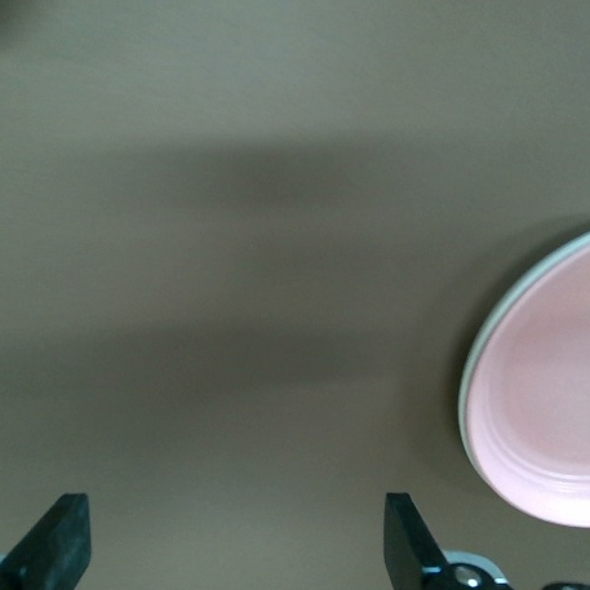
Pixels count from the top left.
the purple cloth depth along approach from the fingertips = no purple cloth visible
